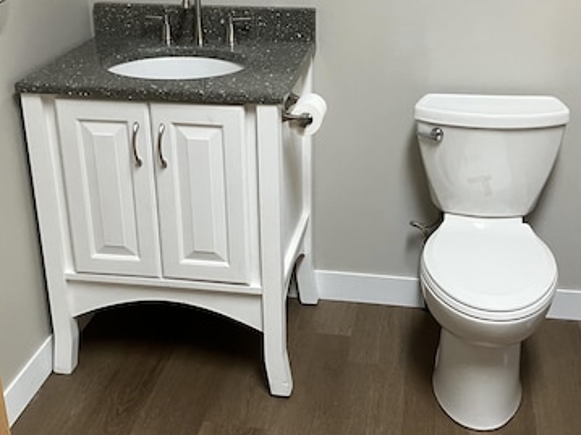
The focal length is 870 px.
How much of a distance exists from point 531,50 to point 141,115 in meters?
1.08

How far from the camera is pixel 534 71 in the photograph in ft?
7.83

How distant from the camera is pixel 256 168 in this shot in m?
2.07

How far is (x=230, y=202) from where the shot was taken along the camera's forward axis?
211cm

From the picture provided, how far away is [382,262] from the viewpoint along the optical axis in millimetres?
2713

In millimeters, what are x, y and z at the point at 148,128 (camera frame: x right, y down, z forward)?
(-338, -212, 2063)

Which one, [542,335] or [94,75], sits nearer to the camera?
[94,75]

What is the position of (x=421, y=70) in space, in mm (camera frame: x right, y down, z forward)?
(369, -415, 2435)

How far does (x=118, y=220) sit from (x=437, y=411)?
953 mm

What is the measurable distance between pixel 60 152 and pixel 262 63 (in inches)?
21.9

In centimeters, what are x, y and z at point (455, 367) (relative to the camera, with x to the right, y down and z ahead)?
(41, 38, 218)

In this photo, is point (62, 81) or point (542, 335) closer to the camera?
point (62, 81)

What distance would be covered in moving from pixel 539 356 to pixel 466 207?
1.63 feet

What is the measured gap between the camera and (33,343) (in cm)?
232

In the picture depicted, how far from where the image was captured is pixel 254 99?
1967 millimetres

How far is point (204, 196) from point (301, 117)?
0.31 meters

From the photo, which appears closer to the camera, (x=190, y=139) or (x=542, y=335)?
(x=190, y=139)

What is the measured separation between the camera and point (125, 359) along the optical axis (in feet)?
8.15

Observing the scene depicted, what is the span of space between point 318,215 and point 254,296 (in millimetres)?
524

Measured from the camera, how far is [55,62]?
2.25 m

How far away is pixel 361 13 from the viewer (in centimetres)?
240
